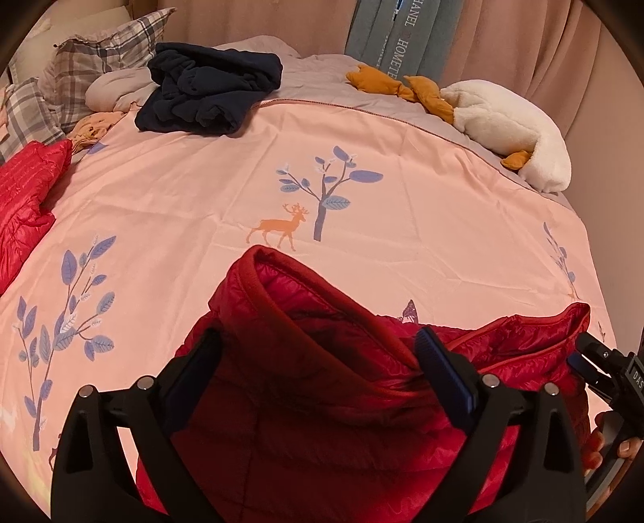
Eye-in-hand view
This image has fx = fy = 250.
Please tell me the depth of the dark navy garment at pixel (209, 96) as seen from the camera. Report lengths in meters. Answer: 0.337m
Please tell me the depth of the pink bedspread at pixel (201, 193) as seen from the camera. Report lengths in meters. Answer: 0.292m
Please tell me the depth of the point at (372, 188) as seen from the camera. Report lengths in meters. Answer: 0.361m
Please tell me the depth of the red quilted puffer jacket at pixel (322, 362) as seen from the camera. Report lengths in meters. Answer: 0.104m
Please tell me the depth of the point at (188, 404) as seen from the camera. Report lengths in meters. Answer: 0.071m
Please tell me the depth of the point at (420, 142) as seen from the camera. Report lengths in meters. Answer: 0.416m
